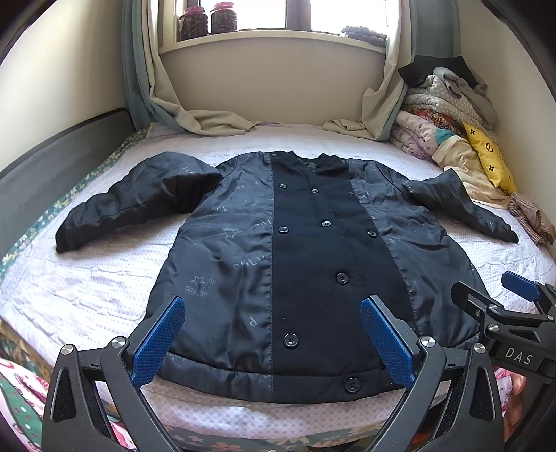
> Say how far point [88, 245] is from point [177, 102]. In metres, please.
0.866
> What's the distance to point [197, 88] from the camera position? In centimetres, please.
86.1
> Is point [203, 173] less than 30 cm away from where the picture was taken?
no
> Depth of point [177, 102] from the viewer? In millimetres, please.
836
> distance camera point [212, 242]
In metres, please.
0.275
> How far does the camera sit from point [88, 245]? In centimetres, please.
31.3
